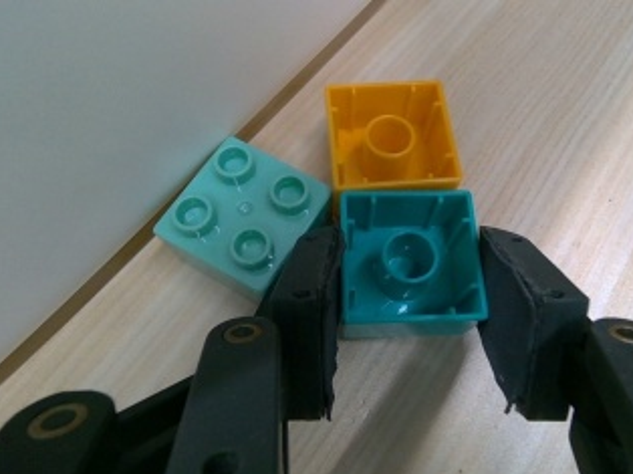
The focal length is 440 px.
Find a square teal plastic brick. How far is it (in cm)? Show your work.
Position in the image: (248, 204)
Opposite edges: (202, 267), (285, 166)
Size in the image = √((285 - 202)² + (267 - 166)²) = 131 px
Physical size ≈ 3.1 cm
Depth = focal length × physical size / size in the image = 440 × 3.1 / 131 = 10.4 cm
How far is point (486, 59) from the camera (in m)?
0.15
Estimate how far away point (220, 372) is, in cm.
6.1
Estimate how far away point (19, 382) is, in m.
0.10
